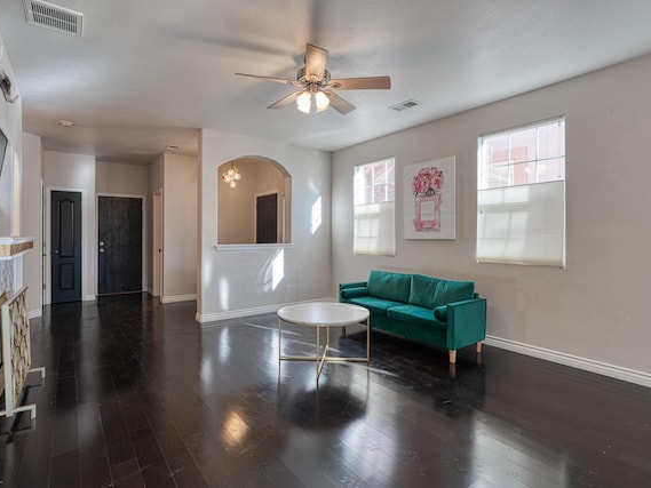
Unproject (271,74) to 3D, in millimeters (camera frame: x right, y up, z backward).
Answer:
(-500, 1582, -3394)

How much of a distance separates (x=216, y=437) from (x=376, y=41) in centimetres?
304

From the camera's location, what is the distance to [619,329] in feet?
10.4

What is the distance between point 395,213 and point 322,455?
12.7ft

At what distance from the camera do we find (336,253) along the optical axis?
6.57m

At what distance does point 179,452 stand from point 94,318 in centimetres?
429

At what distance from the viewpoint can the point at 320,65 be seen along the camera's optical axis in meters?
2.77

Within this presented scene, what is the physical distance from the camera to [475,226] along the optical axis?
4.32 meters

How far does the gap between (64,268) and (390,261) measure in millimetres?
5955

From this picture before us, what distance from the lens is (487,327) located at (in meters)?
4.20

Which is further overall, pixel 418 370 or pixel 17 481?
pixel 418 370

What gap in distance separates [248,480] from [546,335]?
3.22m

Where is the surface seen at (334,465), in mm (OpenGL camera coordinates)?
(52, -1228, -2006)

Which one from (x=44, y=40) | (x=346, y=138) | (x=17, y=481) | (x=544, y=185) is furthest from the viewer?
(x=346, y=138)

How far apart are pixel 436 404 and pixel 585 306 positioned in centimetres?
186

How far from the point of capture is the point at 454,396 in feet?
9.40

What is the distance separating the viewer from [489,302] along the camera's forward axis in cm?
418

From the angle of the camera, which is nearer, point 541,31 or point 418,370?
point 541,31

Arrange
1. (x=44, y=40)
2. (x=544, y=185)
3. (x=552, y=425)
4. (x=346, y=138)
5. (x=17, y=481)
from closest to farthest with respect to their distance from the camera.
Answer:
(x=17, y=481) → (x=552, y=425) → (x=44, y=40) → (x=544, y=185) → (x=346, y=138)

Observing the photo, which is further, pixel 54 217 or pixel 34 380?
pixel 54 217

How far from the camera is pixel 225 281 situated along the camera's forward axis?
18.1 feet

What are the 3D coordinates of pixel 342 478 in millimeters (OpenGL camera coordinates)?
(91, -1228, -1898)

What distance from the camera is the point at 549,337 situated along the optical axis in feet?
12.0
